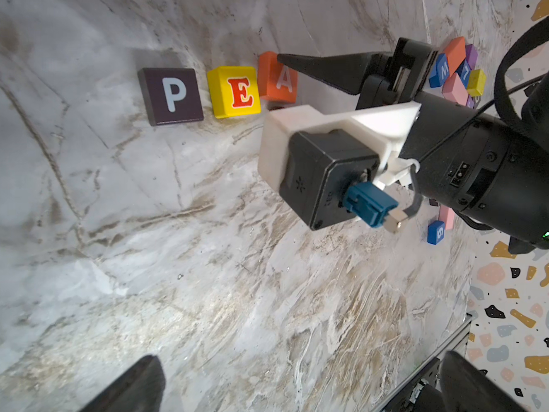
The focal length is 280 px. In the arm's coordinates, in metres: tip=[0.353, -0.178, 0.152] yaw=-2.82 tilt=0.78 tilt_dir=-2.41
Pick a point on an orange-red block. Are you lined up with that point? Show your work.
Orange-red block: at (277, 76)
Where the gripper would land if lowered straight down: (168, 258)
Offset right in the picture ~ 0.079 m
Offset up in the picture ~ 0.120 m
Picture right, in the arm's axes = (cos(yaw), sin(yaw)) = (cos(-2.82), sin(-2.82)) = (-0.949, -0.316)
Picture up, in the arm's axes = (-sin(yaw), cos(yaw)) = (0.316, -0.949)
Move = offset right * picture right + offset up * picture up = 0.079 * (-0.949, -0.316) + 0.120 * (0.316, -0.949) = (-0.037, -0.139) m
Target = tip + move = (0.353, -0.178) + (-0.037, -0.139) = (0.316, -0.317) m
Distance to move = sqrt((-0.037)**2 + (-0.139)**2) = 0.144 m
Lined up (within 0.02 m)? 0.144 >= 0.02, so no
